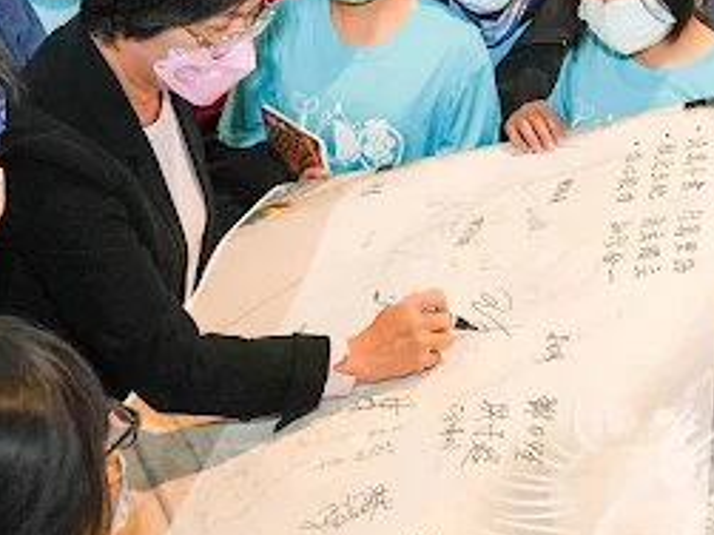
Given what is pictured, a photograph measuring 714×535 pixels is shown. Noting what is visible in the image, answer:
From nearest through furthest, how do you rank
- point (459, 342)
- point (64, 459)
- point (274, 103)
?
point (64, 459)
point (459, 342)
point (274, 103)

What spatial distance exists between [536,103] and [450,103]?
170 mm

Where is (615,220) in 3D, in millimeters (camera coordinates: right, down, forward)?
(393, -71, 1830)

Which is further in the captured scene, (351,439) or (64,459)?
(351,439)

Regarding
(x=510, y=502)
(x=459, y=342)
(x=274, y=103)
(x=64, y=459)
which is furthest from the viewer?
(x=274, y=103)

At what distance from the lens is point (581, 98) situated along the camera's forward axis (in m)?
2.28

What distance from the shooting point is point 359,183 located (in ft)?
6.94

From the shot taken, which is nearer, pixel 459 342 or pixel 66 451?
pixel 66 451

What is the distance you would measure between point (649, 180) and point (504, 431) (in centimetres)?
57

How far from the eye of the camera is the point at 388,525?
1.41m

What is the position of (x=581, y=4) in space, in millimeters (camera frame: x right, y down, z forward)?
(411, -481, 2191)

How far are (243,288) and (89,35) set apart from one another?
45 cm

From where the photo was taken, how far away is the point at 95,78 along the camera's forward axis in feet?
5.86

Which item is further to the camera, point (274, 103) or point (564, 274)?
point (274, 103)

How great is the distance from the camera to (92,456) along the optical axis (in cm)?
104

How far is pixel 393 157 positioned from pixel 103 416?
1.26 m

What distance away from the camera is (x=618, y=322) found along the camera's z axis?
1.63 meters

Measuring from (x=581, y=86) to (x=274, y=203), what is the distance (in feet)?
2.08

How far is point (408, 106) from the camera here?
7.40 ft

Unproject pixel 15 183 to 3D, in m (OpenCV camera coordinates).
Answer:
(-0.43, -0.11, 1.57)

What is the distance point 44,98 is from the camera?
1.79 m

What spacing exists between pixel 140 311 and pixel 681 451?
2.26 feet

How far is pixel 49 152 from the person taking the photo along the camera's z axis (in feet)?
5.06
